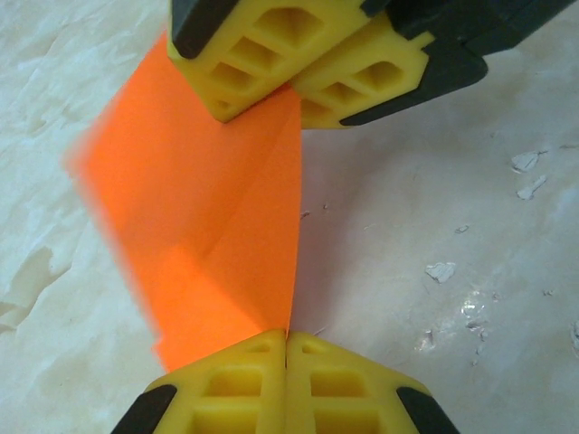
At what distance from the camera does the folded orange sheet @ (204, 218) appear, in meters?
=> Approximately 0.124 m
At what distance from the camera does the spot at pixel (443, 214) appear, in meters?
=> Approximately 0.118 m
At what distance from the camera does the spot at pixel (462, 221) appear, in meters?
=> Approximately 0.115 m
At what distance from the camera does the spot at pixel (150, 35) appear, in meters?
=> Approximately 0.221 m
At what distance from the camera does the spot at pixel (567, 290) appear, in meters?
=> Approximately 0.099 m
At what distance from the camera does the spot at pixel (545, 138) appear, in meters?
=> Approximately 0.118 m
